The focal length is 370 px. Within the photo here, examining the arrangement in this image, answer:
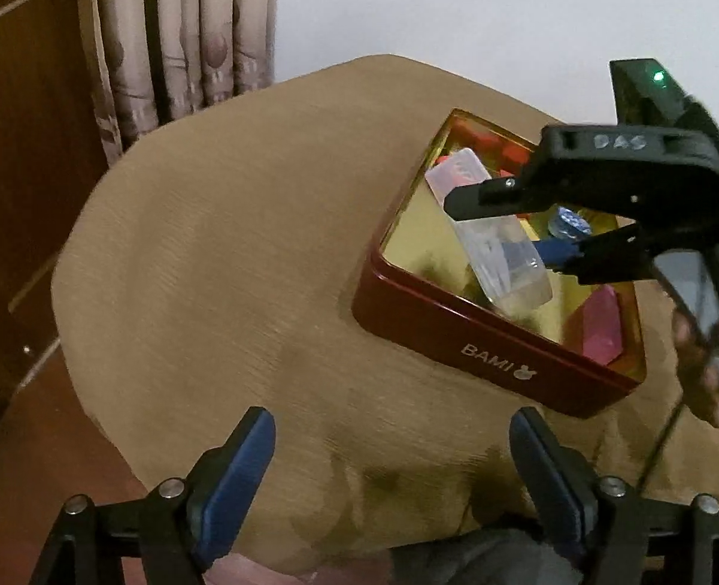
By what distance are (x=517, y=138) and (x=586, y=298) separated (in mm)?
166

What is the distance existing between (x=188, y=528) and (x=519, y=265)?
0.181 meters

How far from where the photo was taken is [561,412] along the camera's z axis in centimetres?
19.8

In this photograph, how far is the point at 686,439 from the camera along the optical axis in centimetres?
19.3

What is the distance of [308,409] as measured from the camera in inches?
7.22

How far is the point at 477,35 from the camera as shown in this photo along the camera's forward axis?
1.736 feet

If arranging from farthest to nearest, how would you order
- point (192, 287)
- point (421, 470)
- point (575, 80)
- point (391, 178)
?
point (575, 80), point (391, 178), point (192, 287), point (421, 470)

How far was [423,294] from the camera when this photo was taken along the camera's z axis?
174mm

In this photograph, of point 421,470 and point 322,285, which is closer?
point 421,470

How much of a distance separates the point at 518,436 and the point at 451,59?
0.704 meters

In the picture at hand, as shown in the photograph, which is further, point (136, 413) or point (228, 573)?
point (228, 573)

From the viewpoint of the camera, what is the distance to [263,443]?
0.097 metres

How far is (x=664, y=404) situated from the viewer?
21.2cm

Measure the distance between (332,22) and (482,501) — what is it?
856 mm

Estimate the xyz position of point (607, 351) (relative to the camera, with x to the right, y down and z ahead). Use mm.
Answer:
(159, 36, 199)

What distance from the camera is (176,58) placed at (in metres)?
0.577

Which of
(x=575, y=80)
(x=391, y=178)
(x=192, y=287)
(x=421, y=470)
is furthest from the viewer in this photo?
(x=575, y=80)

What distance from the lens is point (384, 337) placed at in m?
0.209

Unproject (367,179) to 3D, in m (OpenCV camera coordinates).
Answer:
(0.006, -0.097, 0.308)

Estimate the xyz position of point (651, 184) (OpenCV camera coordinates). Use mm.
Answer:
(92, -37, 88)

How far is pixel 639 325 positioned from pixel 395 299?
0.518ft

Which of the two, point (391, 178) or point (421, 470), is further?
point (391, 178)

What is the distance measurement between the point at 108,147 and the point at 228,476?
2.573 feet
